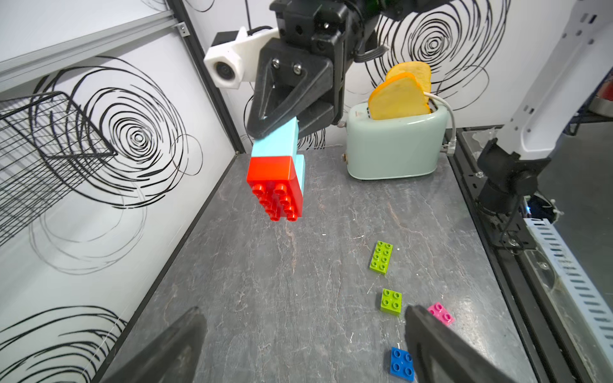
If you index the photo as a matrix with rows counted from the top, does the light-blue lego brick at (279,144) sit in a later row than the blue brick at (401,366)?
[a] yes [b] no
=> [b]
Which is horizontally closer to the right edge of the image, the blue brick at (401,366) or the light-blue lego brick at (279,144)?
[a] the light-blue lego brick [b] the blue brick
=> [b]
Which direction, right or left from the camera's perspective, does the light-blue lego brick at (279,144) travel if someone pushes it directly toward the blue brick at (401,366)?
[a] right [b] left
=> [a]
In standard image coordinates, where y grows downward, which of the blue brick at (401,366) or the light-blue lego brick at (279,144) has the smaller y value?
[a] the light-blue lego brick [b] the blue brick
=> [a]
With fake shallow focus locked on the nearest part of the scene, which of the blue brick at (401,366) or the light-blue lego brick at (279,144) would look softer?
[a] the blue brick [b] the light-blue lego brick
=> [a]
